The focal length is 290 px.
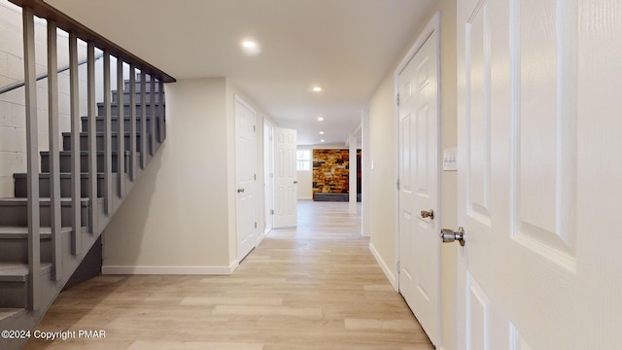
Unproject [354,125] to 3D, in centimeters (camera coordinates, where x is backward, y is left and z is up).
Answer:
(-640, -96, 109)

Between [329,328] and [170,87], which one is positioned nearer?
[329,328]

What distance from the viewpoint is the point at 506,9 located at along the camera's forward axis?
0.58m

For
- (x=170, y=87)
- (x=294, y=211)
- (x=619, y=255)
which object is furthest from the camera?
(x=294, y=211)

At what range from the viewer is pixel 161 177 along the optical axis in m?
3.18

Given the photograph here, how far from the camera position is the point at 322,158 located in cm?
1144

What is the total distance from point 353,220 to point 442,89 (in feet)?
16.5

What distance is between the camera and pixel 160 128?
310 centimetres

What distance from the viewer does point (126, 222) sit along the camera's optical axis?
318 centimetres

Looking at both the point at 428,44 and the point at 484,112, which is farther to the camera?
the point at 428,44

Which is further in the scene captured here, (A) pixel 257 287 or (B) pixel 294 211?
(B) pixel 294 211

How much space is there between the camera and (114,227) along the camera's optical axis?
317cm

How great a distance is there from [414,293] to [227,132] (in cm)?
240

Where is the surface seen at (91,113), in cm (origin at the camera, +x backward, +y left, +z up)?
(-216, 164, 46)

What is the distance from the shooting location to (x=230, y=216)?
10.7 ft

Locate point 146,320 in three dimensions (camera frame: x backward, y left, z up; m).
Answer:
(-2.20, 1.25, -1.11)

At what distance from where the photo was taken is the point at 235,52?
2469 millimetres

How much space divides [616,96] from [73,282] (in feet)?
12.8

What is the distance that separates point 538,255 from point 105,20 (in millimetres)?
2611

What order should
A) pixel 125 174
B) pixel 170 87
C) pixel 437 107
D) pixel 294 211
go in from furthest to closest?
pixel 294 211 > pixel 170 87 > pixel 125 174 > pixel 437 107

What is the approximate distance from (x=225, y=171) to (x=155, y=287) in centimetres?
132

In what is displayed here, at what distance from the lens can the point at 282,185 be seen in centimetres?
577

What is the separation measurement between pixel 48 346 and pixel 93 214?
2.86ft
